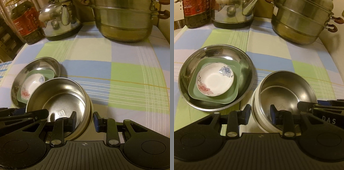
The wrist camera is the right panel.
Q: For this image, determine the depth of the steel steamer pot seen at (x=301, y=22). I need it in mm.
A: 298 mm
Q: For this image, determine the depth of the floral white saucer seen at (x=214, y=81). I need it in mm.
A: 246 mm
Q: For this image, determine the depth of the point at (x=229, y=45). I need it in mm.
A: 285 mm
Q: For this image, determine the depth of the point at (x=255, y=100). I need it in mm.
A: 138 mm
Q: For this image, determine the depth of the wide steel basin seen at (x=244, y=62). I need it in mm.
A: 269 mm
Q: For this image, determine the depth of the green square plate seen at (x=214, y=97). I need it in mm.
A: 222 mm
